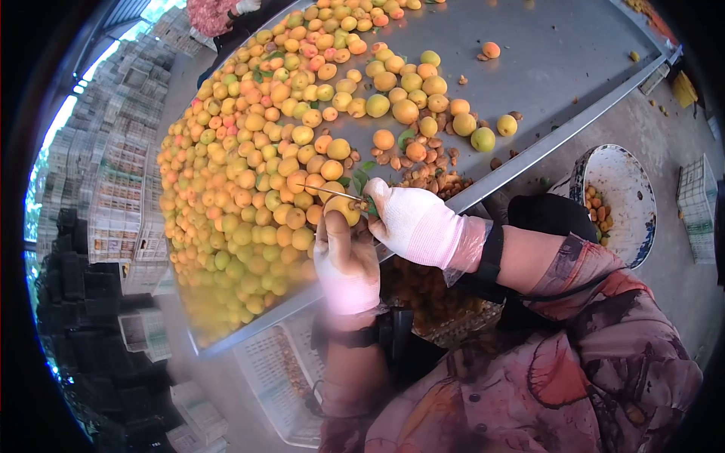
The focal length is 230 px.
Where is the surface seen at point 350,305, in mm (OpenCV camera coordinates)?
(-32, 82, 255)

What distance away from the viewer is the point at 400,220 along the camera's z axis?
0.763ft

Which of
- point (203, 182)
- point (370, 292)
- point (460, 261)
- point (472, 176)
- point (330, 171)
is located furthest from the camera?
point (203, 182)

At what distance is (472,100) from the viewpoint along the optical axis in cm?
37.6

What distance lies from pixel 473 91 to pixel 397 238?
0.363 metres

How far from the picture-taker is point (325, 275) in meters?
0.261

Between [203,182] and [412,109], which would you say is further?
[203,182]

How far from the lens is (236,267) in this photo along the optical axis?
426mm

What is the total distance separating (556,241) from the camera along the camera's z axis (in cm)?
20.6

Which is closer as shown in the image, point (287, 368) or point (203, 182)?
point (203, 182)

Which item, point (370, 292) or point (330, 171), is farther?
point (330, 171)

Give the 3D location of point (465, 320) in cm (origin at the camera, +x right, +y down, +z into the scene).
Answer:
(23.9, 23.9, 57.9)

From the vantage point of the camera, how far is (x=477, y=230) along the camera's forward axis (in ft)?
0.767

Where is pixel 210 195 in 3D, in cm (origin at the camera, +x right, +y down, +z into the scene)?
(-43.7, -10.1, 48.1)

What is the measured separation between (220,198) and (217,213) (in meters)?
0.048

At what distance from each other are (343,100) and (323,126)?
0.277 ft

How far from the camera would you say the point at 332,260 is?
25.3cm

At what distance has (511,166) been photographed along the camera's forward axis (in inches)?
11.99

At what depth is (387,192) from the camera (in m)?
0.240

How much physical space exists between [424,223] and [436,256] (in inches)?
1.53

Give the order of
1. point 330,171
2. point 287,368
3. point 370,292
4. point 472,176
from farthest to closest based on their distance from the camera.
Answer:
1. point 287,368
2. point 330,171
3. point 472,176
4. point 370,292

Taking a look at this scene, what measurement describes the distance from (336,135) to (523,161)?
382mm

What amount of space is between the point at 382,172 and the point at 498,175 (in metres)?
0.204
